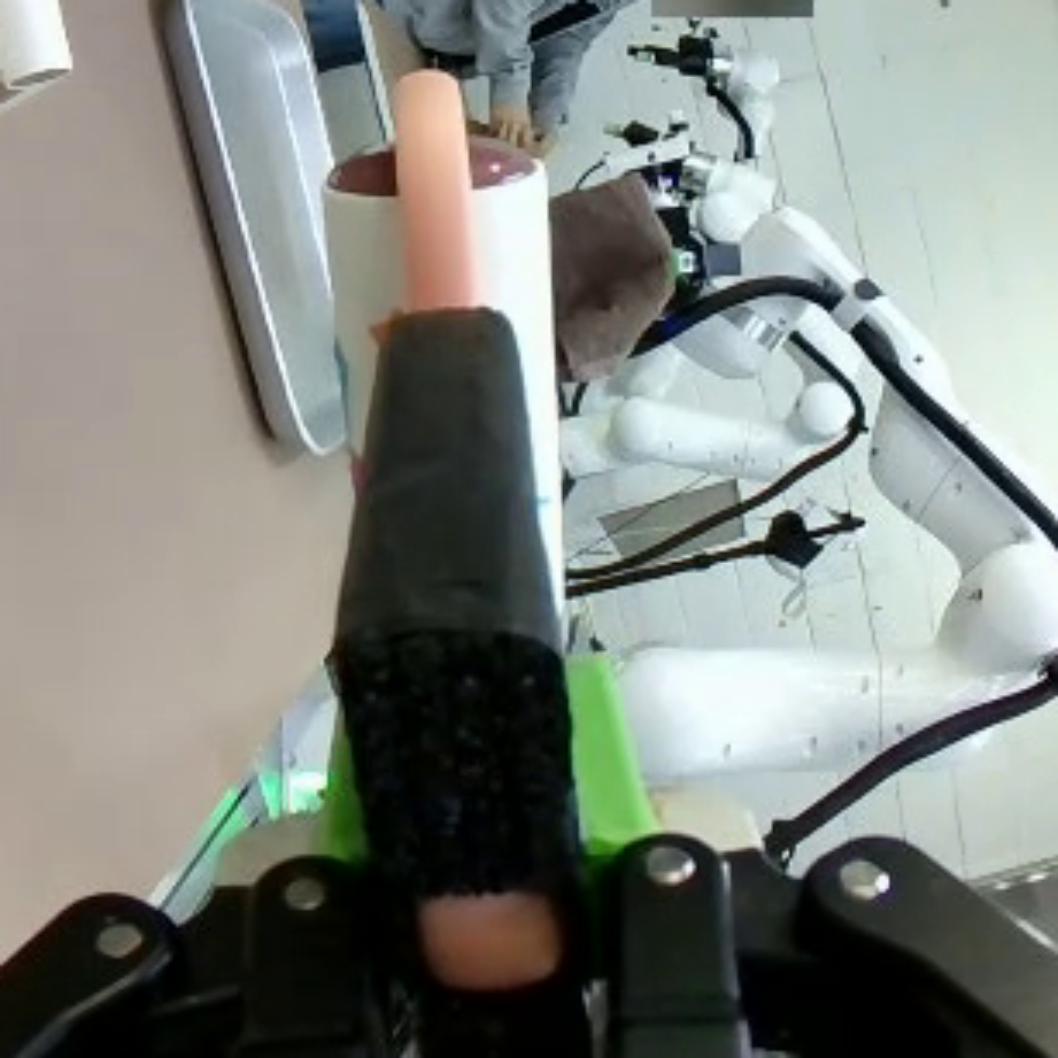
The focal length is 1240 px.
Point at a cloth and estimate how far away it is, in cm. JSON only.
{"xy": [608, 236], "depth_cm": 92.5}
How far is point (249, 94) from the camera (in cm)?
97.8
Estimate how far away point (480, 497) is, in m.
0.112
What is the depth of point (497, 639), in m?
0.097
